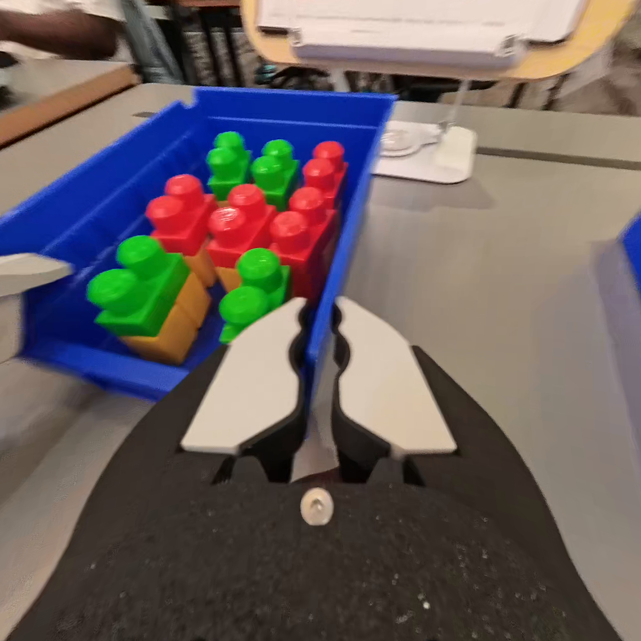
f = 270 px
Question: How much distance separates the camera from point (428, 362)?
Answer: about 9cm

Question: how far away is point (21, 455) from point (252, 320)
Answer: about 19cm

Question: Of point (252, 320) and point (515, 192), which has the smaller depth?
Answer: point (252, 320)

